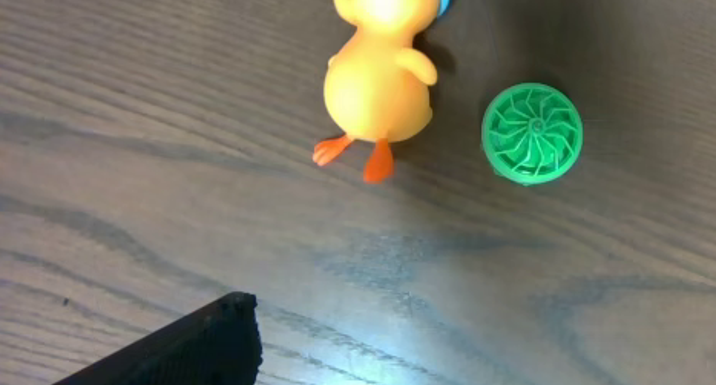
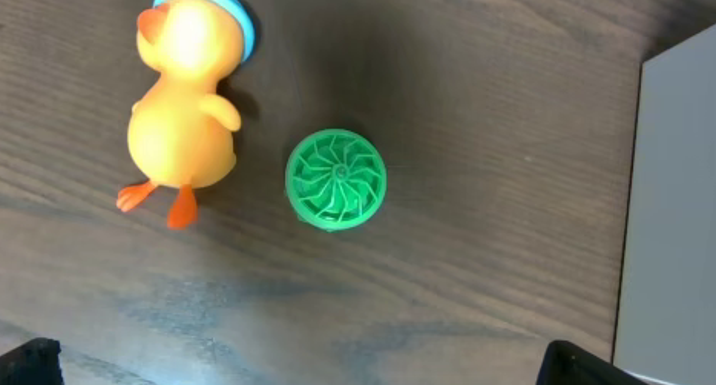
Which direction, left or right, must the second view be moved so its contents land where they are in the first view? right
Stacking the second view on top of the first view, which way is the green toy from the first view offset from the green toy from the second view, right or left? right
